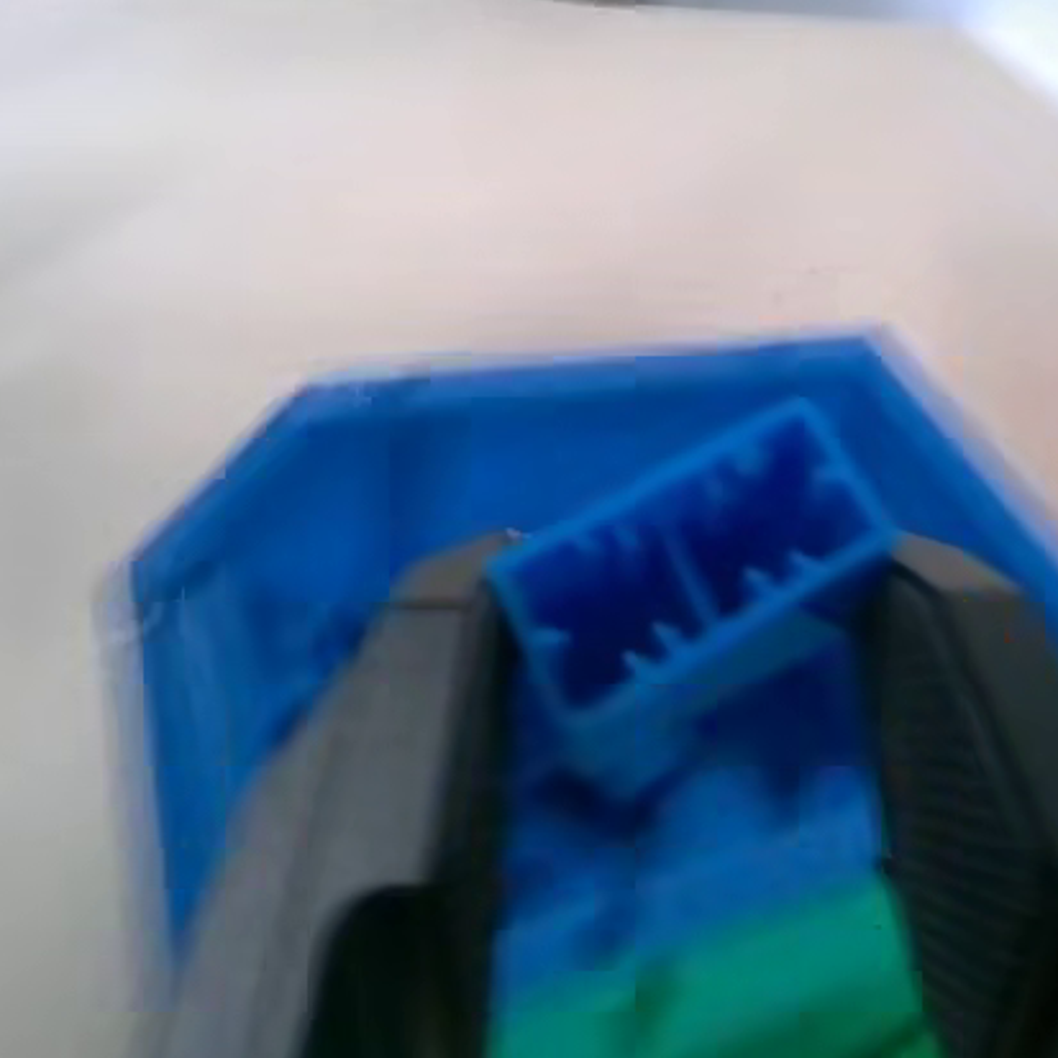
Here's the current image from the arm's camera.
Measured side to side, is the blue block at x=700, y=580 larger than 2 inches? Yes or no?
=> No
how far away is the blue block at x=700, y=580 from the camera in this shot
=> Approximately 3.6 inches
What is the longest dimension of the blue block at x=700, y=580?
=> Approximately 1.3 inches
